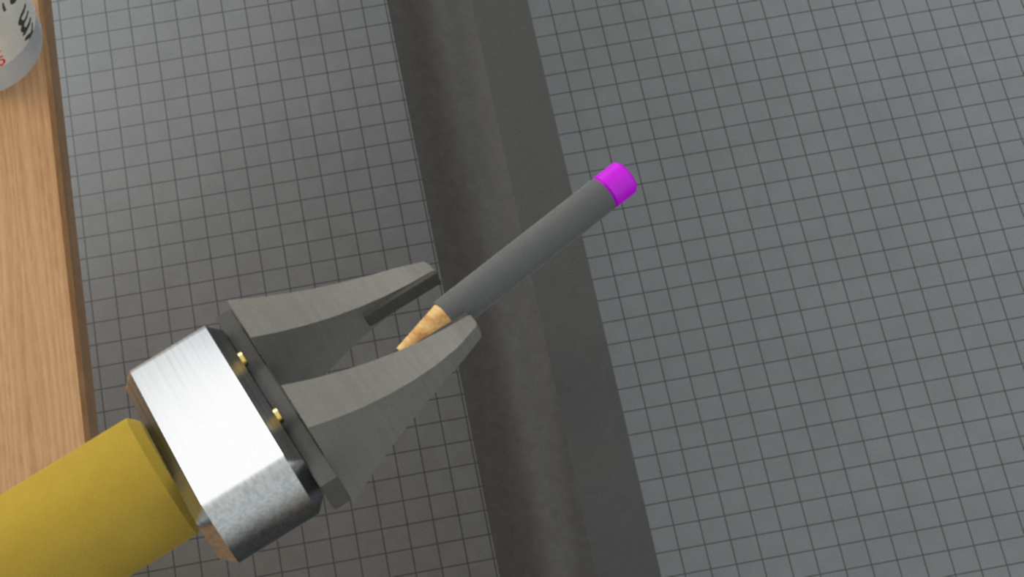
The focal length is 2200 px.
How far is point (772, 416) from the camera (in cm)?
149.3
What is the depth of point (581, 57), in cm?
163.0
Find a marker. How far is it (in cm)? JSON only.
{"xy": [529, 250], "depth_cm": 67.9}
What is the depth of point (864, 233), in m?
1.556
